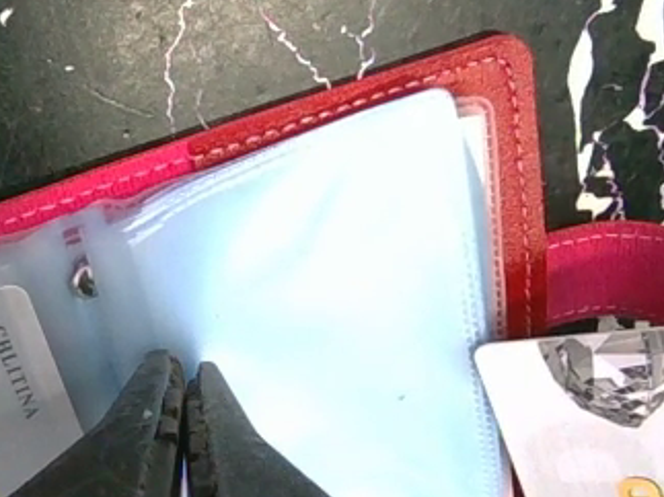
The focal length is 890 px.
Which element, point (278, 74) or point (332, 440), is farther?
point (332, 440)

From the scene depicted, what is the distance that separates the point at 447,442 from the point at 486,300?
0.100 feet

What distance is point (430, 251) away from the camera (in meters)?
0.155

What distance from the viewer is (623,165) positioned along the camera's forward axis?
17.5 centimetres

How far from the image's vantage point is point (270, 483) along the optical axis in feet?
0.291

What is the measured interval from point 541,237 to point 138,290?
0.075 m

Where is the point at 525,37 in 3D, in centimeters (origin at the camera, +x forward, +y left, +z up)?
(15.3, -3.1, 3.5)

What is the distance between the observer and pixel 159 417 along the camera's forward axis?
108mm

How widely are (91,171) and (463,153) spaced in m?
0.061

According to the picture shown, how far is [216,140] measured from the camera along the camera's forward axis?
0.452 ft

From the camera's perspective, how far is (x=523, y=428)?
169 mm

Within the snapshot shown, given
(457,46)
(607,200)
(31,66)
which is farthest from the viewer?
(607,200)

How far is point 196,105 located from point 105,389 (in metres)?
0.049

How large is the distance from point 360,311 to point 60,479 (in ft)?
0.248

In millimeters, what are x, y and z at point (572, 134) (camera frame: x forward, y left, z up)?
(166, -42, 20)

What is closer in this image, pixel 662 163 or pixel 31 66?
pixel 31 66

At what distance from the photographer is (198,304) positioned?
143mm

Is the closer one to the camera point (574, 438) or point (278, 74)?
point (278, 74)

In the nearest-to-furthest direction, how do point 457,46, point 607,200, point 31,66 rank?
point 31,66 → point 457,46 → point 607,200

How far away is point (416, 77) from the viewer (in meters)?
0.147

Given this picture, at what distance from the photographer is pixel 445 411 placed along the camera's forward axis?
171 mm

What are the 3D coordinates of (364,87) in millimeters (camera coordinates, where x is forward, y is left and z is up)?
(144, -5, 25)

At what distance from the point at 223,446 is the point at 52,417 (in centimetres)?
5.6
